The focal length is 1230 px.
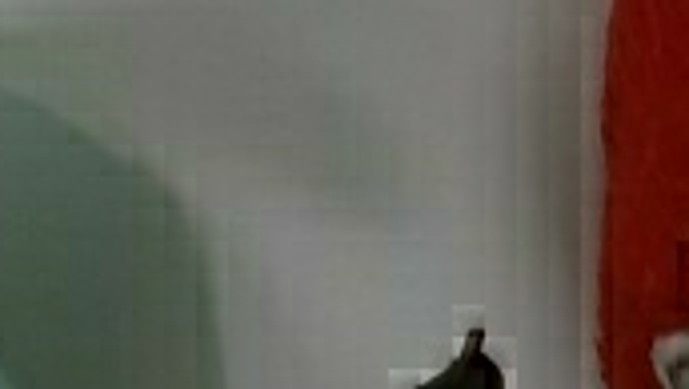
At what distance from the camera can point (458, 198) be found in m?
0.20

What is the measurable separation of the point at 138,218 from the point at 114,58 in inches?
1.05

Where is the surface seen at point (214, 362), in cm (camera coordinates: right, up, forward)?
(-2.0, -2.7, 20.3)

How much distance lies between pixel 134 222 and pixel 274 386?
3.5 centimetres

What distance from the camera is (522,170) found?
7.89 inches

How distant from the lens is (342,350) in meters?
0.20

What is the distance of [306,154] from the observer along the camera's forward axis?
0.671 feet

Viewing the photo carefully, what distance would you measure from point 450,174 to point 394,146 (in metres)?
0.01

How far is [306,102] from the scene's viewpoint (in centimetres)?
20.6

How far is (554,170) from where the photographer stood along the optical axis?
200 millimetres

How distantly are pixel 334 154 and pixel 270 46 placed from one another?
0.069 feet

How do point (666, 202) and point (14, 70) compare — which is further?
point (14, 70)

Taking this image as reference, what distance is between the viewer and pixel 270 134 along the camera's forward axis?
0.674ft

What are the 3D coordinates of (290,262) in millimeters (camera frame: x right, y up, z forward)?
(-8, -11, 202)

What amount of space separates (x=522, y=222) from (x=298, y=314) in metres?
0.04

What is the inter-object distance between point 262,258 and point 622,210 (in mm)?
67

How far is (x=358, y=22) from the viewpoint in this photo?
206 millimetres

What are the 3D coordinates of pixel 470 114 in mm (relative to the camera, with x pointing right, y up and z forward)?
(20, 13, 202)

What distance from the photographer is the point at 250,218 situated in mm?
204
